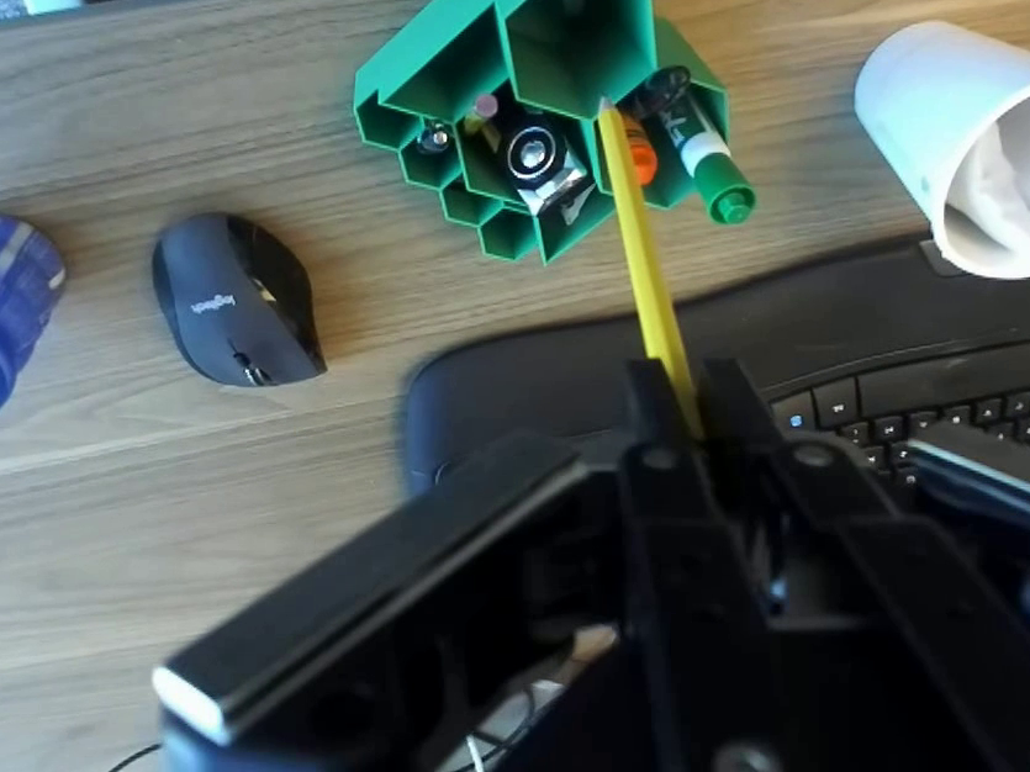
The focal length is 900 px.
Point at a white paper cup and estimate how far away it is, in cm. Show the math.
Position in the image: (946, 83)
Endpoints: (968, 271), (1029, 52)
Apparent span = √((1029 - 968)² + (271 - 52)²) = 227 px
True span ≈ 8.5 cm
Depth = focal length × true span / apparent span = 900 × 8.5 / 227 = 33.7 cm
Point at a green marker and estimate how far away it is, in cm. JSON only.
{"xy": [727, 194], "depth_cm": 32.6}
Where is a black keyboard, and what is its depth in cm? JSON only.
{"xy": [886, 344], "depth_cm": 48.6}
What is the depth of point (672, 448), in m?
0.131
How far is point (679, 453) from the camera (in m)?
0.129
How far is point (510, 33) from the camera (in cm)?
32.6
